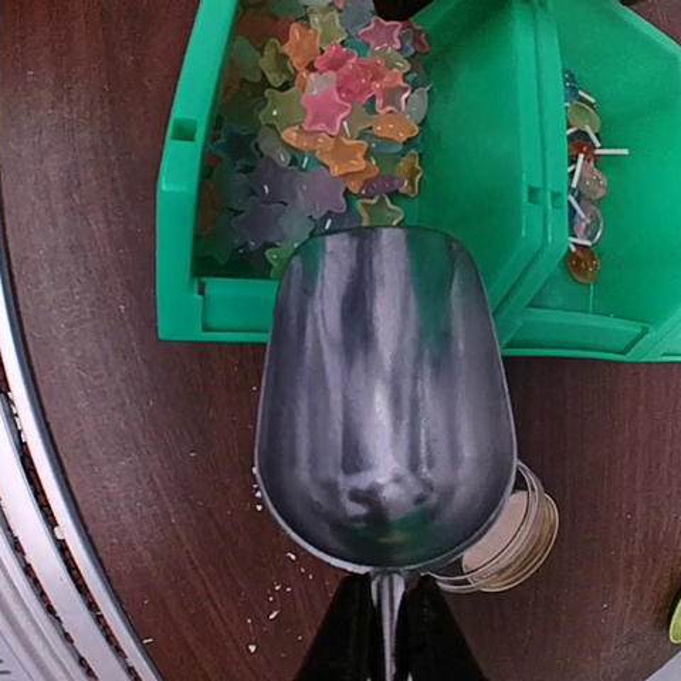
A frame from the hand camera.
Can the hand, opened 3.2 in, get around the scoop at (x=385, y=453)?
Yes

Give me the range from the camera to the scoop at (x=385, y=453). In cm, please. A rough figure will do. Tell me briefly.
The depth of the scoop at (x=385, y=453) is 9 cm.

